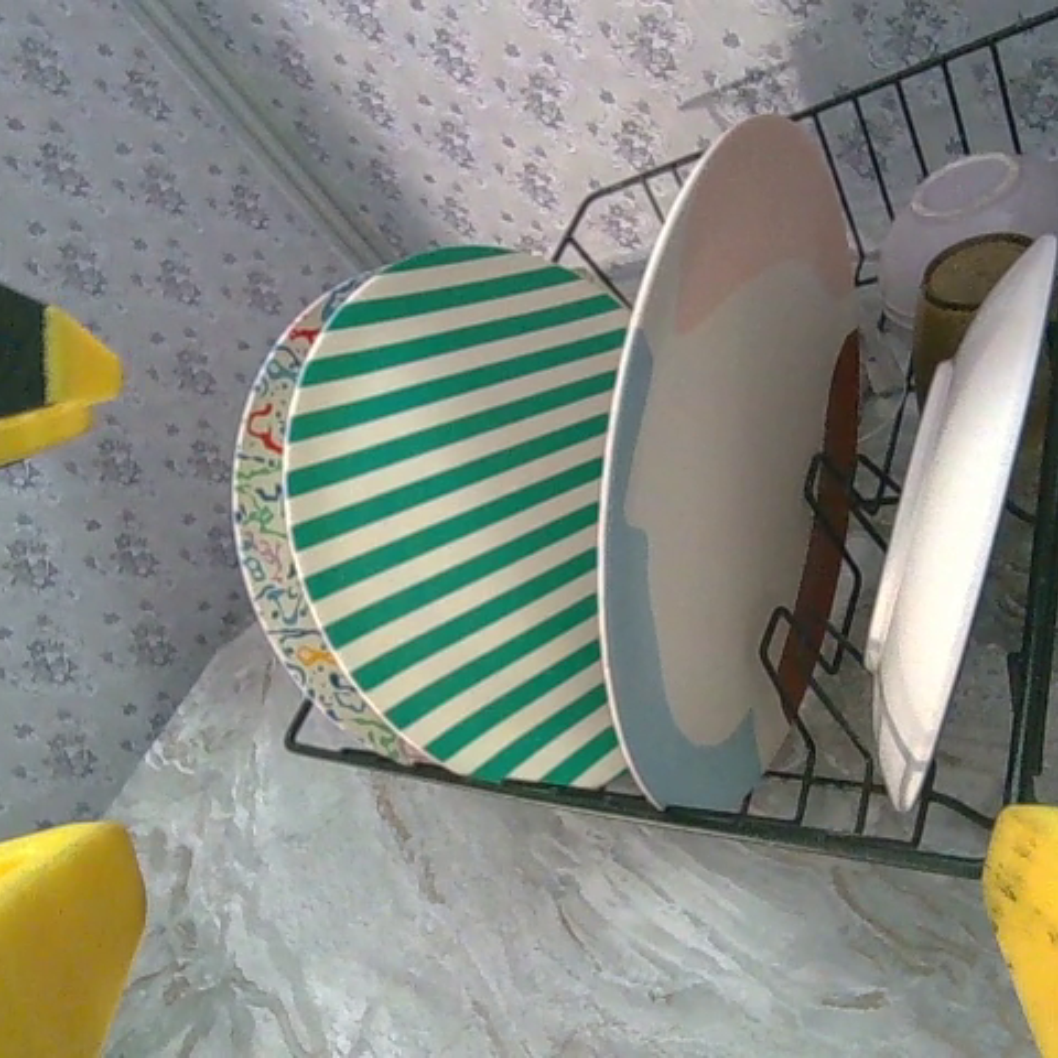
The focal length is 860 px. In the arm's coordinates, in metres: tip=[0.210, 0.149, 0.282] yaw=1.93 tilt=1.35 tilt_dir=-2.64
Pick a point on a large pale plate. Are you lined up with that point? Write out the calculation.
Large pale plate: pixel (964, 479)
Where the gripper would land if it went straight down: below the image
Offset right in the image: about 0.062 m
Offset up in the image: about 0.125 m
Image right, in the arm's axes = (cos(yaw), sin(yaw)) = (cos(1.93), sin(1.93)) = (-0.352, 0.936)
Image up, in the arm's axes = (-sin(yaw), cos(yaw)) = (-0.936, -0.352)
Move = offset right * image right + offset up * image up = 0.062 * (-0.352, 0.936) + 0.125 * (-0.936, -0.352) = (-0.139, 0.014) m
Goal = tip + move = (0.210, 0.149) + (-0.139, 0.014) = (0.071, 0.163) m
Distance to move = sqrt((-0.139)^2 + 0.014^2) = 0.140 m
Lined up (within 0.02 m)? 0.140 >= 0.02, so no
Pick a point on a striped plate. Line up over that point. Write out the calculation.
Striped plate: pixel (450, 406)
Where the gripper would land if it went straight down: below the image
Offset right in the image: about -0.100 m
Offset up in the image: about 0.274 m
Image right, in the arm's axes = (cos(yaw), sin(yaw)) = (cos(1.93), sin(1.93)) = (-0.352, 0.936)
Image up, in the arm's axes = (-sin(yaw), cos(yaw)) = (-0.936, -0.352)
Move = offset right * image right + offset up * image up = -0.100 * (-0.352, 0.936) + 0.274 * (-0.936, -0.352) = (-0.221, -0.190) m
Goal = tip + move = (0.210, 0.149) + (-0.221, -0.190) = (-0.011, -0.041) m
Distance to move = sqrt((-0.221)^2 + (-0.190)^2) = 0.291 m
Lined up before moving (within 0.02 m)? 0.291 >= 0.02, so no
